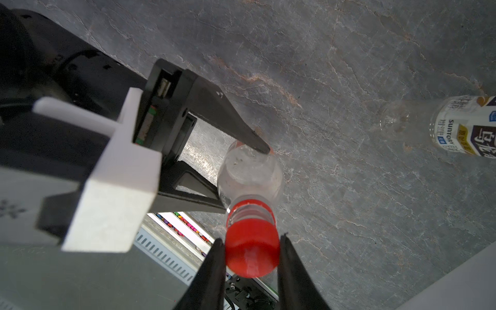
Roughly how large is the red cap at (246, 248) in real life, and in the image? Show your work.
Physical size ≈ 2.8 cm
Opposite edges: (225, 248), (279, 248)
Size in pixels = 279 − 225 = 54 px
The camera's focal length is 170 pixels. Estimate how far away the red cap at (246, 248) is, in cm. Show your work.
Depth = focal length × physical size ÷ size in pixels = 170 × 2.8 ÷ 54 = 8.8 cm
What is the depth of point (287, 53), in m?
0.293
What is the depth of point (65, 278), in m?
0.393
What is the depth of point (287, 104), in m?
0.311
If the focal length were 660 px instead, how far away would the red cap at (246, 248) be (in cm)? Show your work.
Depth = focal length × physical size ÷ size in pixels = 660 × 2.8 ÷ 54 = 34.2 cm
